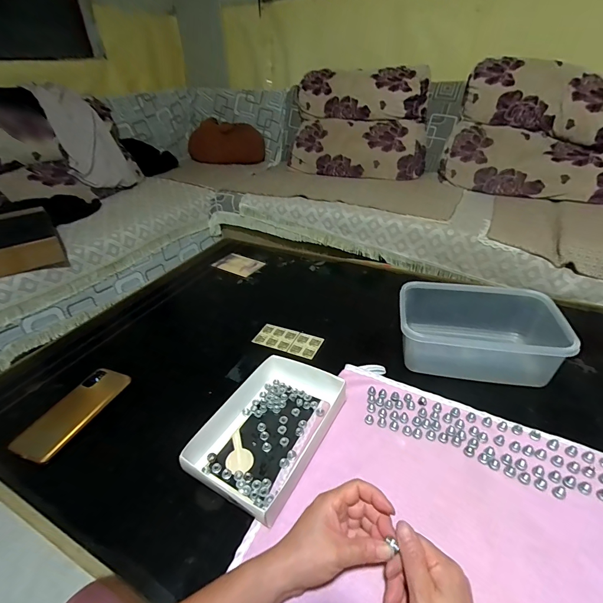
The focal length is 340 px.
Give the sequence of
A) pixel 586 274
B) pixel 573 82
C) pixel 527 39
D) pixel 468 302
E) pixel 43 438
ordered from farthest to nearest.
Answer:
1. pixel 527 39
2. pixel 573 82
3. pixel 586 274
4. pixel 468 302
5. pixel 43 438

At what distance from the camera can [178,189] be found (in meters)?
1.422

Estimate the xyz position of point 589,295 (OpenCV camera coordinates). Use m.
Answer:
(0.886, -0.017, 1.051)

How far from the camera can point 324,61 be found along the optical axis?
1.801 meters

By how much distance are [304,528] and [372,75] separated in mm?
1764

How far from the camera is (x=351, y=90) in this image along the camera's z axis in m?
1.566

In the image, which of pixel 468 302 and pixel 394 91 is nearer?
pixel 468 302

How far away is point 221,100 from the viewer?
1.861 meters

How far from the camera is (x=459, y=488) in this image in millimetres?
401

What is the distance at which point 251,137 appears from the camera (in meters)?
1.782

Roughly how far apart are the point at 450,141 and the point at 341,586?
67.78 inches

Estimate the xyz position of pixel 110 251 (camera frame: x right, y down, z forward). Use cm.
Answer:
(-61.6, -16.0, 109.9)

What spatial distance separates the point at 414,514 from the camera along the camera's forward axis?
375mm

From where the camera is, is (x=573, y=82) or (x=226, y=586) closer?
(x=226, y=586)

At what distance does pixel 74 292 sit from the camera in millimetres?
1025

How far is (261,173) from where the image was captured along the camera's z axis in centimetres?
168.8

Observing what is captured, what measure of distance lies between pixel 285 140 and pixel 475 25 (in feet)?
3.380

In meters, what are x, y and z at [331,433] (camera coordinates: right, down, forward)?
(0.041, 0.182, 0.470)

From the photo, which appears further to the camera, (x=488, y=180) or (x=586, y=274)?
(x=488, y=180)

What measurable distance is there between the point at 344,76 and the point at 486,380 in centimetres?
156.7

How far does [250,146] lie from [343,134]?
0.502 meters

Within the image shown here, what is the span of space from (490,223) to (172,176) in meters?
1.340

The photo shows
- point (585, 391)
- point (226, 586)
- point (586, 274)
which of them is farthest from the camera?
point (586, 274)
